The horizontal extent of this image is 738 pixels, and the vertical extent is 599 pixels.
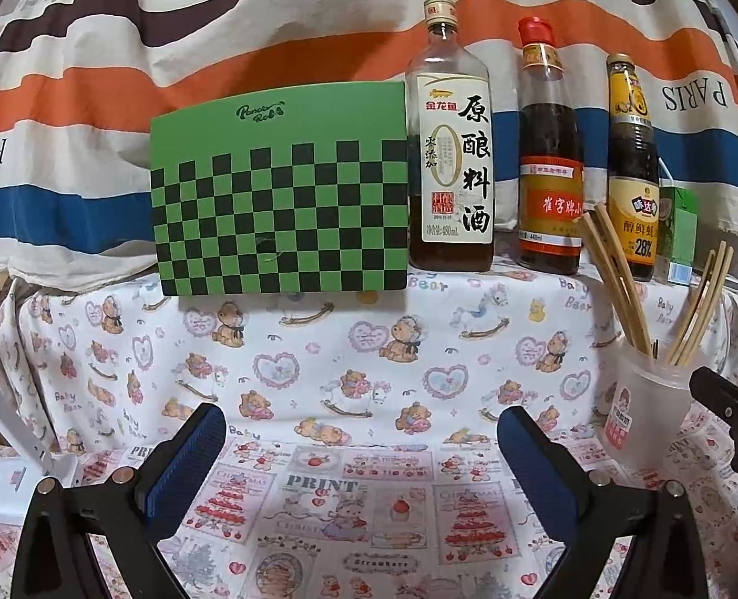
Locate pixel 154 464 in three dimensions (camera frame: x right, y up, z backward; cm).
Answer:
(-5.7, -4.3, -6.4)

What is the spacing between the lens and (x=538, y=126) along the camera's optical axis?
0.734 feet

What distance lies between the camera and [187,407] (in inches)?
9.81

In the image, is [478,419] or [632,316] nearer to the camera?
[632,316]

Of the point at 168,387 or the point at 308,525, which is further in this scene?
the point at 168,387

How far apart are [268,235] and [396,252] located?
0.078m

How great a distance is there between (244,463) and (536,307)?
0.871ft

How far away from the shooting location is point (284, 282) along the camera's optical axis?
0.198 meters

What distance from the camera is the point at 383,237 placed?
0.624ft

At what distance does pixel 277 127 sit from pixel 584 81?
0.999ft

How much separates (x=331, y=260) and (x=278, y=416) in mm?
144

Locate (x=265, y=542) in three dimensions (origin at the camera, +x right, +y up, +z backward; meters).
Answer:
(-0.065, -0.154, -0.155)

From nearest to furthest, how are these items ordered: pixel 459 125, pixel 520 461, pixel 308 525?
pixel 520 461
pixel 308 525
pixel 459 125

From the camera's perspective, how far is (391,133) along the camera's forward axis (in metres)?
0.170

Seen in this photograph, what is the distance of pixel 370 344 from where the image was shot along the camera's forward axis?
234 mm

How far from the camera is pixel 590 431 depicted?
0.812ft

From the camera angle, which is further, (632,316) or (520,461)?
(632,316)

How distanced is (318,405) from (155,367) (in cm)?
14.8

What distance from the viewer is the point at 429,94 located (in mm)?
210

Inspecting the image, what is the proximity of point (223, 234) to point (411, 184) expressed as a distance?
0.479 feet

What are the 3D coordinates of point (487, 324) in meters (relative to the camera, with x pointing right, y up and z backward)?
(0.089, -0.019, -0.231)

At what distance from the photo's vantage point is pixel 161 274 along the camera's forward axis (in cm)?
19.5

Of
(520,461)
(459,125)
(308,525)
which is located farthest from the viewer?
(459,125)
